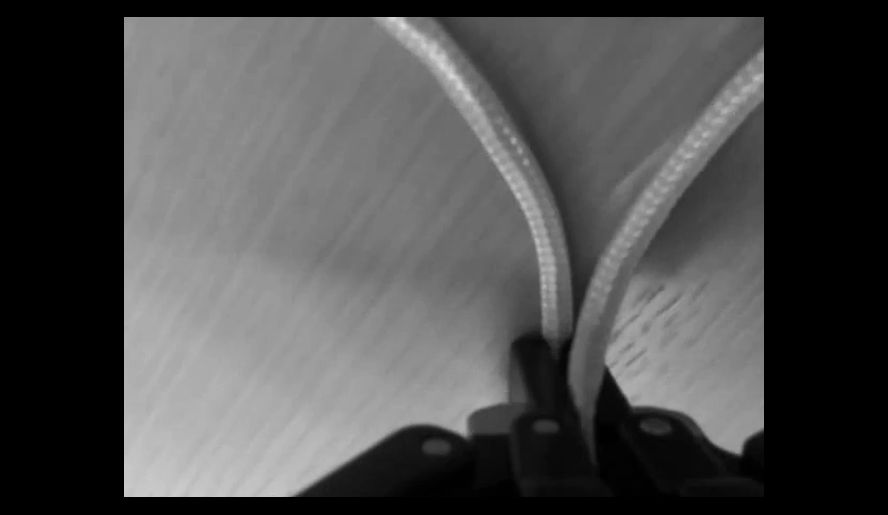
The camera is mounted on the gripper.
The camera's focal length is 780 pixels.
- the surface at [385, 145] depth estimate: 15.2 cm
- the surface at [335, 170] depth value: 15.5 cm
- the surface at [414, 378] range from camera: 18.0 cm
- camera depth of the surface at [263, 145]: 15.3 cm
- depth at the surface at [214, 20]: 14.2 cm
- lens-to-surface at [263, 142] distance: 15.3 cm
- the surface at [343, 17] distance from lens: 14.1 cm
